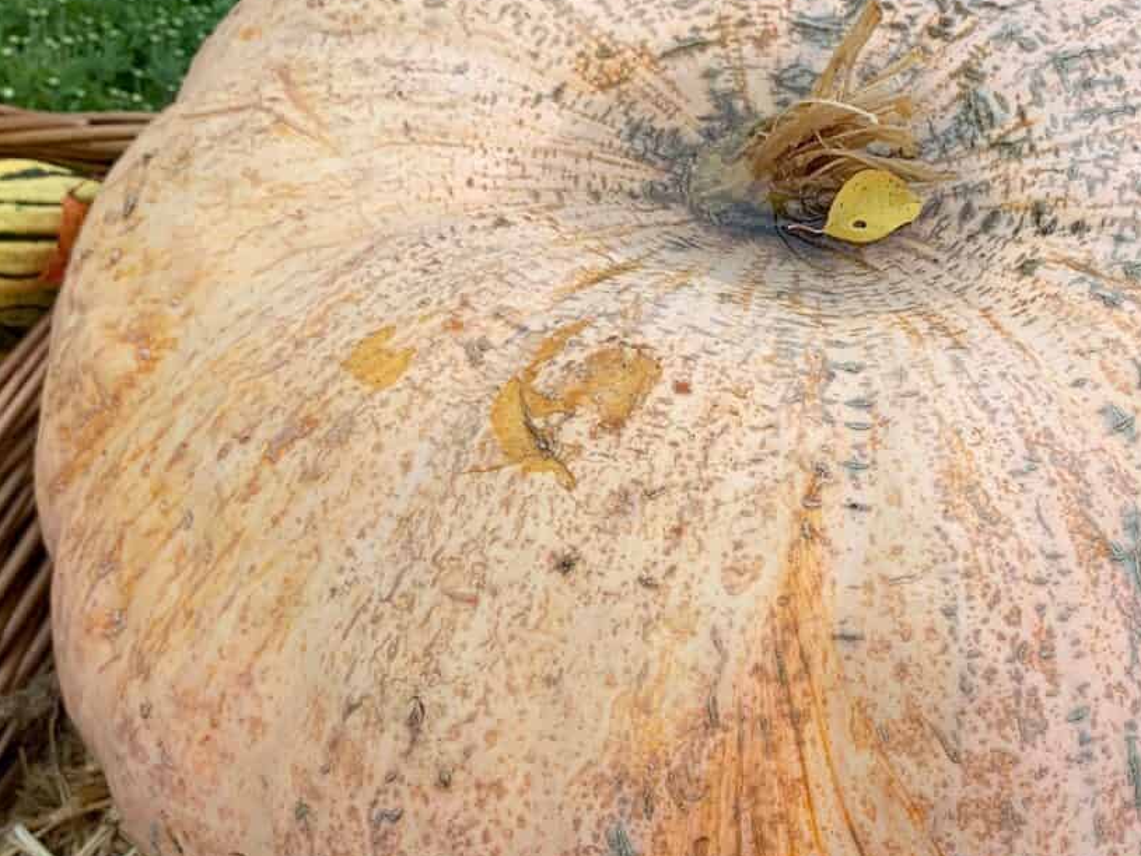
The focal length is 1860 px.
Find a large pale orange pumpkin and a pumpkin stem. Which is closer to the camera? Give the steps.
Large pale orange pumpkin: at (765, 496), depth ≈ 67.7 cm
Pumpkin stem: at (822, 137), depth ≈ 74.8 cm
Depths: 67.7 < 74.8
Closer: large pale orange pumpkin
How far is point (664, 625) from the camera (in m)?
0.669
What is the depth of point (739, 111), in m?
0.807
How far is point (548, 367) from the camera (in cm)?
69.3
